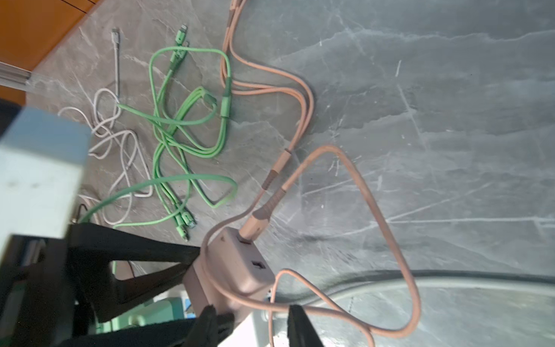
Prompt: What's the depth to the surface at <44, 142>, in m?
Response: 0.066m.

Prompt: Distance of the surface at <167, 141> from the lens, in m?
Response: 0.319m.

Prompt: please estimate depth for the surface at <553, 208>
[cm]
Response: 16.7cm.

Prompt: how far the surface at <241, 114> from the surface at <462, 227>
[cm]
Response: 20.9cm.

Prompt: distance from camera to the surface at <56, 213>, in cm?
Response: 7.1cm.

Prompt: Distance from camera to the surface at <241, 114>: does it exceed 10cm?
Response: Yes.

